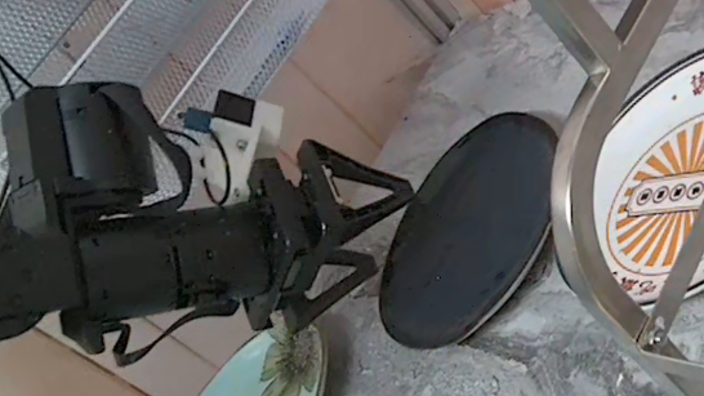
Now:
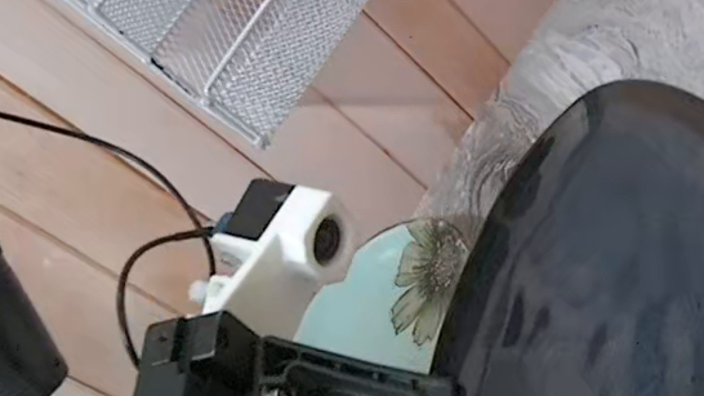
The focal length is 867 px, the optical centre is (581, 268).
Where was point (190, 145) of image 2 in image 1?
hidden
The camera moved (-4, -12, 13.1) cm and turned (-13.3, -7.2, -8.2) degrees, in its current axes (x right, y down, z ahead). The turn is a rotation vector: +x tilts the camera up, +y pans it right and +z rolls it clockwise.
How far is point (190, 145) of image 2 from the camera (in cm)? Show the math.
In image 1: hidden, so can't triangulate
Depth ≈ 61.2 cm
